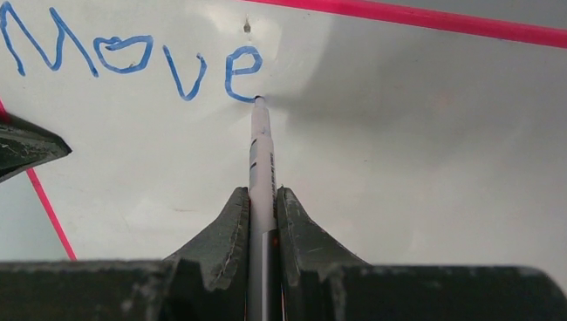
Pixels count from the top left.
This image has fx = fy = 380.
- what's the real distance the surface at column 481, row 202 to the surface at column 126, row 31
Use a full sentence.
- Measured in 3D, the distance from the surface at column 481, row 202 to the surface at column 126, row 31 is 20.5 cm.
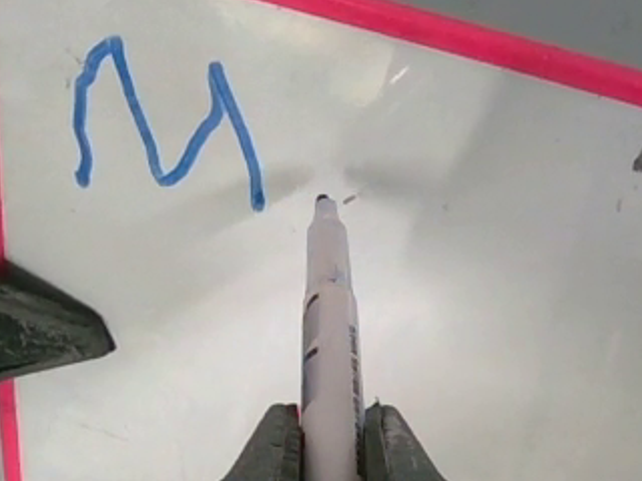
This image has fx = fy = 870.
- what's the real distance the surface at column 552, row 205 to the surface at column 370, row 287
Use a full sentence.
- Measured in 3D, the distance from the surface at column 552, row 205 to the surface at column 370, row 287 is 4.9 cm.
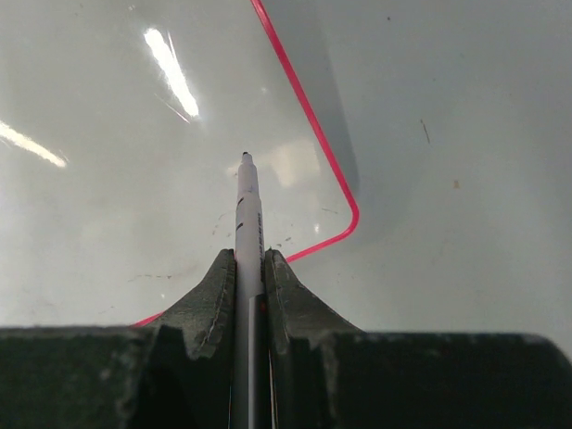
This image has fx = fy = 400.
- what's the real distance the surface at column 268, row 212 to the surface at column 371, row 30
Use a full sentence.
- Measured in 3D, the distance from the surface at column 268, row 212 to the surface at column 371, row 30 is 23.5 cm.
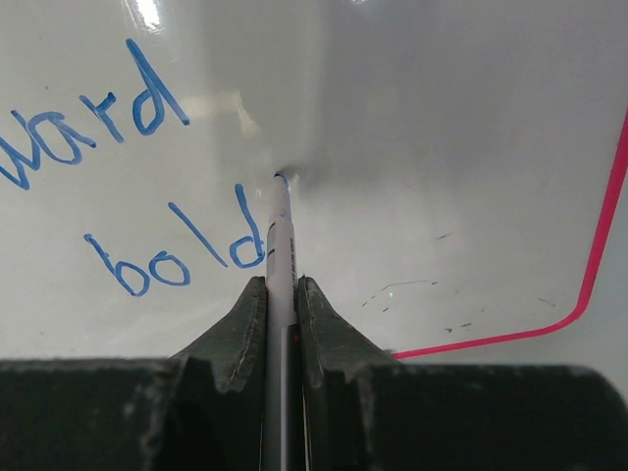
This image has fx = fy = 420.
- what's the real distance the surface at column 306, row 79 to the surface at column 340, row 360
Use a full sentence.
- Measured in 3D, the distance from the surface at column 306, row 79 to the surface at column 340, row 360 is 11.1 cm.
